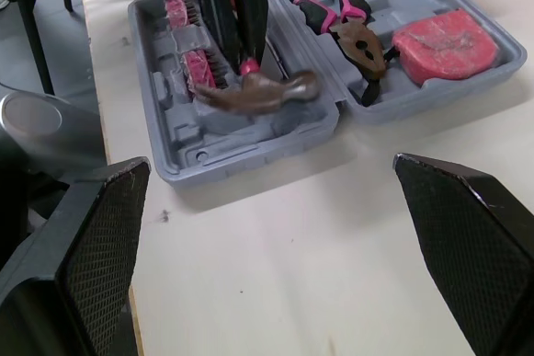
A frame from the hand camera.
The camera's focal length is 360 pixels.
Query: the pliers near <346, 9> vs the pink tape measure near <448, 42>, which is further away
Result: pliers
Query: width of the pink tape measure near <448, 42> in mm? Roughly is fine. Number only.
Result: 59
